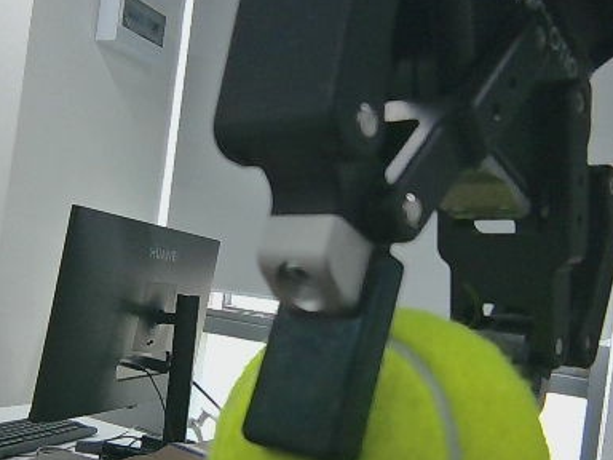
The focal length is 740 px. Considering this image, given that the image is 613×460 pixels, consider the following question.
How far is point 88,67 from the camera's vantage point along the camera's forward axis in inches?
103.29

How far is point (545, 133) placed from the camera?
7.62 inches

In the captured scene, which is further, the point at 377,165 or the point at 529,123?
the point at 529,123

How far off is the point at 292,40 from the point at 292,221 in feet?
0.099

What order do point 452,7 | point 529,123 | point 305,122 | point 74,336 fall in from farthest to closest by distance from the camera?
point 74,336, point 529,123, point 452,7, point 305,122

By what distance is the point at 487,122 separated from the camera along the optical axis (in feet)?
0.491

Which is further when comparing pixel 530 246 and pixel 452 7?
pixel 530 246

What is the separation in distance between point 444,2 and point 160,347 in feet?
4.030

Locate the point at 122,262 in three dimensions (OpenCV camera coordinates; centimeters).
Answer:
(-29.2, 5.2, 116.0)

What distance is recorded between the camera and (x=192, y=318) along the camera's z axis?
4.140 feet

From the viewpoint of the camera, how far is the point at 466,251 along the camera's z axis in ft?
0.694

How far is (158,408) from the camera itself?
4.649 feet

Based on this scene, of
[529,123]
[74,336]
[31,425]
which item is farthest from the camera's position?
[31,425]

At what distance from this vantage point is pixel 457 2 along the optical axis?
148mm

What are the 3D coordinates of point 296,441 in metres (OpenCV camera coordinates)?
(-0.002, 0.038, 0.130)

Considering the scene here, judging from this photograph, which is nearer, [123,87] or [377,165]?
[377,165]

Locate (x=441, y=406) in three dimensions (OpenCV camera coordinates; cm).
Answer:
(2.5, 3.3, 13.9)

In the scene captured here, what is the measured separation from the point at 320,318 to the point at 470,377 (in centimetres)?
3.3

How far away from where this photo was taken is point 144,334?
1.257 m

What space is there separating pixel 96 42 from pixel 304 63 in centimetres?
271.6

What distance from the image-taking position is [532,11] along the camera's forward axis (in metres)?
0.170

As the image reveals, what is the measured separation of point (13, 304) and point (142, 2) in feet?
4.055

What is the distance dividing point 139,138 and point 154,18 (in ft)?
1.507
